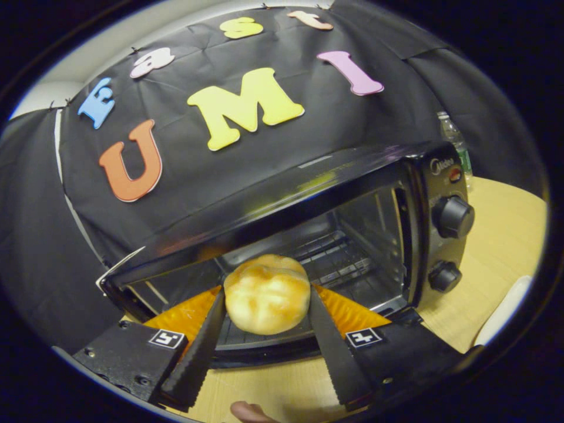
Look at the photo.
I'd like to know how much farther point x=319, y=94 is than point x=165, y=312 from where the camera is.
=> approximately 0.452 m
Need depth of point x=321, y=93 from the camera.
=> approximately 0.535 m
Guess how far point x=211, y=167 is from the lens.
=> approximately 0.561 m
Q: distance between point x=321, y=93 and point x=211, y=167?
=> approximately 0.484 m
